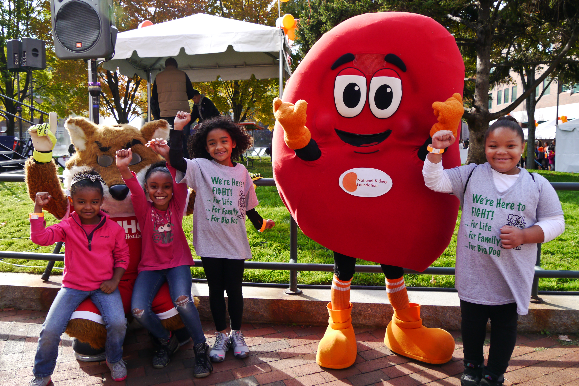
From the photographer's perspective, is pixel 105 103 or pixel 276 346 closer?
pixel 276 346

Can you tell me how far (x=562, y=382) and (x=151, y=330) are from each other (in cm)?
265

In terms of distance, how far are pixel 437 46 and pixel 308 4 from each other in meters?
15.5

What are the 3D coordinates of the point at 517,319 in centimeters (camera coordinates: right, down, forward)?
(145, 80, 258)

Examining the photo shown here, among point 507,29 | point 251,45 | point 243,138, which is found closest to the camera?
point 243,138

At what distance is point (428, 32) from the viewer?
7.82 ft

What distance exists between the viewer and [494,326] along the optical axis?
2.32m

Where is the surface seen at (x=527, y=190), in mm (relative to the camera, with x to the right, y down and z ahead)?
(1288, -13, 2191)

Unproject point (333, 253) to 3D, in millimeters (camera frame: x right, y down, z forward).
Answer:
(492, 679, 4578)

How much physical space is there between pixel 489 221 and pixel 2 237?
575 centimetres

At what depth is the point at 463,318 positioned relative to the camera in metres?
2.39

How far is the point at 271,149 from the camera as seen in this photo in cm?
275

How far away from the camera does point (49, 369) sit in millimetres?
2455

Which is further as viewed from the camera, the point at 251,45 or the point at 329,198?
the point at 251,45

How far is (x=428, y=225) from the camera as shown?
238cm

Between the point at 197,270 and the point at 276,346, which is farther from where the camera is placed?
the point at 197,270

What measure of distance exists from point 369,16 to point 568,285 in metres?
3.26

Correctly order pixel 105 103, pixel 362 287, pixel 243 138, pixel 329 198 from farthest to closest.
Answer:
pixel 105 103 > pixel 362 287 > pixel 243 138 > pixel 329 198

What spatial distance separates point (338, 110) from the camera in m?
2.44

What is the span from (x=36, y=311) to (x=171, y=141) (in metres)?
2.17

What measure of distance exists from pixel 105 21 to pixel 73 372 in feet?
10.1

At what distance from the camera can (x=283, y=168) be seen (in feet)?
8.36

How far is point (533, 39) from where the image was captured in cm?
1306
